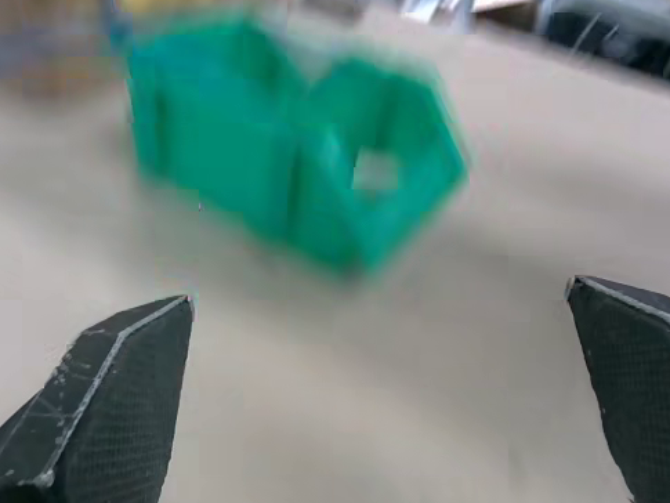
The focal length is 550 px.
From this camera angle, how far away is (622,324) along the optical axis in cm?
8.3

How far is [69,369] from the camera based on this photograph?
68mm

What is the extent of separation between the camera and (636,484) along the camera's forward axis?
0.258 ft

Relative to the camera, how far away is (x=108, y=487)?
0.211 ft

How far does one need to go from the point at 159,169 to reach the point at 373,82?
5.21 inches

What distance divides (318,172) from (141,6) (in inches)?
9.84

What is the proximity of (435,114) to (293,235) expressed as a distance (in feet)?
0.38

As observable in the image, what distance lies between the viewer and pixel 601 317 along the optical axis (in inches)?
3.51

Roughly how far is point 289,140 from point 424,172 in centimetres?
9.7

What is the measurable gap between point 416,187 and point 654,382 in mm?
224

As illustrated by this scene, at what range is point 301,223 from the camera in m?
0.25

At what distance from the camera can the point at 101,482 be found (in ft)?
0.20

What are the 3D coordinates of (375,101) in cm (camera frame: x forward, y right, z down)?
(32.8, 2.4, -8.9)

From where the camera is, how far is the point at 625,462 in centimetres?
8.2

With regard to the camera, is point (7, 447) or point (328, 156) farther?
point (328, 156)

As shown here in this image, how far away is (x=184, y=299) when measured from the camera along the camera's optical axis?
9.7 centimetres

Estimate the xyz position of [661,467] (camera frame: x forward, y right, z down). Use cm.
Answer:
(7.2, 4.4, 3.0)

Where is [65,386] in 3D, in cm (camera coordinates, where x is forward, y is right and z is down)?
(6.5, -3.3, 1.6)
